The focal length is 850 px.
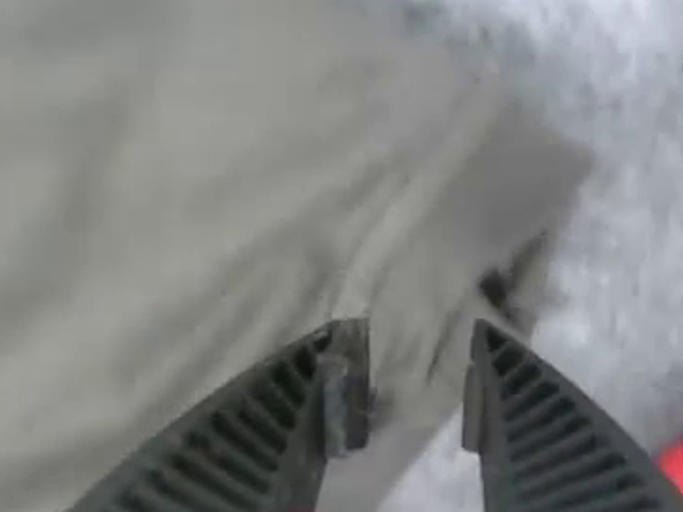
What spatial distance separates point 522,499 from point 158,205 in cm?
9.9

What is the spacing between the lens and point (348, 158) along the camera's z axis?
0.526 feet

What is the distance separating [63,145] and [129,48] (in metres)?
0.023

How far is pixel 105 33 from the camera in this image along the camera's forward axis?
0.162 m

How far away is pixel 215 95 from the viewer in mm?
165

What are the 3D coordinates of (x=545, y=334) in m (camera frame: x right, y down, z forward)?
(0.044, 0.017, 0.183)

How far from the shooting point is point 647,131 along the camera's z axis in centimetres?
16.5

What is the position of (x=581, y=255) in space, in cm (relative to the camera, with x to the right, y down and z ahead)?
(5.0, 0.0, 17.5)

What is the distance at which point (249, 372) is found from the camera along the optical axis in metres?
0.118

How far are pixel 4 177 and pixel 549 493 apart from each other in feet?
0.404

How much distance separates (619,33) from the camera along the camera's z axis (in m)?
0.158

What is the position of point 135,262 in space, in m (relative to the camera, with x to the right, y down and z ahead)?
(-0.039, 0.001, 0.170)

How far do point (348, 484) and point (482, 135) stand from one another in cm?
8.7

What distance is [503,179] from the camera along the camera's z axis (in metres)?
0.165

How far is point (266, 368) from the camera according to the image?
0.390 feet

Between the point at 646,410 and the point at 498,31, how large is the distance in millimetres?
92

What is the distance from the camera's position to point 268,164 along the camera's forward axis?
0.162 meters
